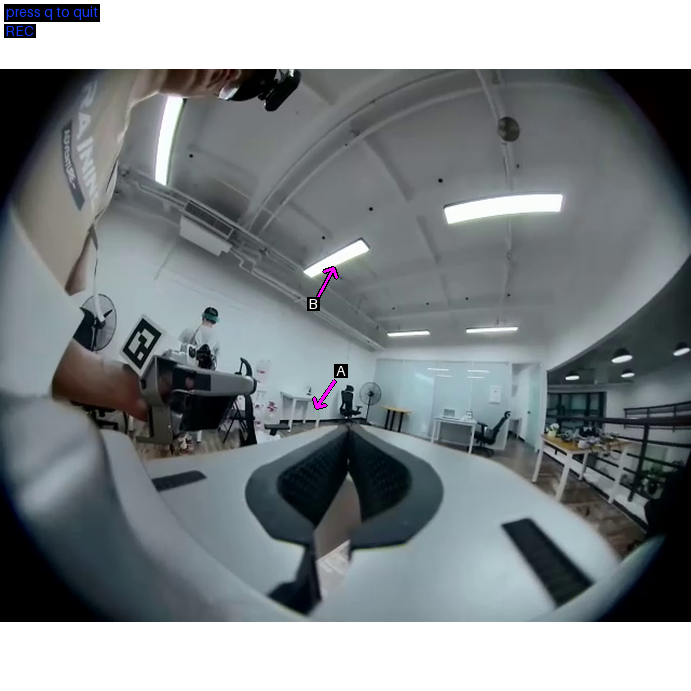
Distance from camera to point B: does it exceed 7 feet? Yes
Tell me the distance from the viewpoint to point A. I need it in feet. It's roughly 13.3 feet from the lens.
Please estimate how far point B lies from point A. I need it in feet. 11.5 feet
